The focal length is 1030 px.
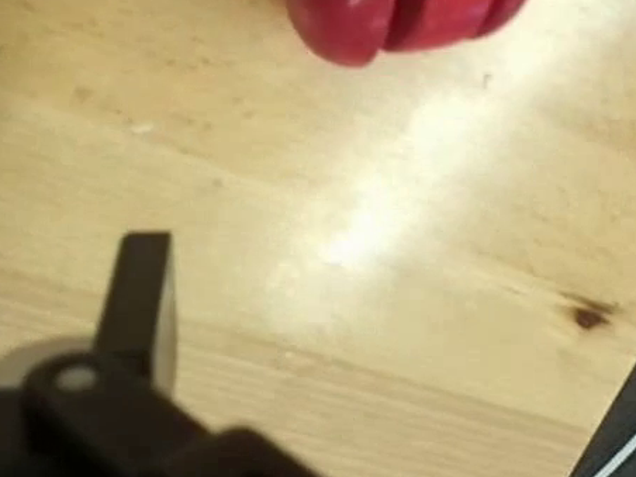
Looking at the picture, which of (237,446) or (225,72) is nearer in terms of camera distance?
(237,446)

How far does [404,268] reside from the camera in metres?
0.29

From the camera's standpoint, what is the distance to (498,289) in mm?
307

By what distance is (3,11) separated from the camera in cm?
23.5

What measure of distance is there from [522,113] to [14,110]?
0.445ft

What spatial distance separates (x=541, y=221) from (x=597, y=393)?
6.8cm

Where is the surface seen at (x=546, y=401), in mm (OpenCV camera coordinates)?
(73, 52, 330)

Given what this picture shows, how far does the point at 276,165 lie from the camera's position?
0.27 metres

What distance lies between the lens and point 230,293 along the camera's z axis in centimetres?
28.0

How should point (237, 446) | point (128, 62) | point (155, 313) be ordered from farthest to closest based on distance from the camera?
1. point (128, 62)
2. point (155, 313)
3. point (237, 446)

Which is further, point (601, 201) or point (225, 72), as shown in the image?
point (601, 201)

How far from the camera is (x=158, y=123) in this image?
0.840ft

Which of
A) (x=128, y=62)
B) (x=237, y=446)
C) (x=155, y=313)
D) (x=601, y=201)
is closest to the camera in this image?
(x=237, y=446)

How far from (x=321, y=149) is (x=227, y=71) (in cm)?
3.4

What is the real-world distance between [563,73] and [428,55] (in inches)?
1.62

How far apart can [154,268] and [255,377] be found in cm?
15.6

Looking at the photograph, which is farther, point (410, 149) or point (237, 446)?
point (410, 149)

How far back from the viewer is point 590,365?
1.082 feet

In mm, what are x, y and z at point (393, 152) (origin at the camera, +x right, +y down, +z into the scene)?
(20, -23, 280)

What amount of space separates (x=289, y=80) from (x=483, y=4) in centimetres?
6.1

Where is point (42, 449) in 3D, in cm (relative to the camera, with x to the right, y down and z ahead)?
(-2.9, 2.2, 10.8)

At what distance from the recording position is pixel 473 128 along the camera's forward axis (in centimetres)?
28.4

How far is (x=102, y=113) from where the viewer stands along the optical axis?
0.25m
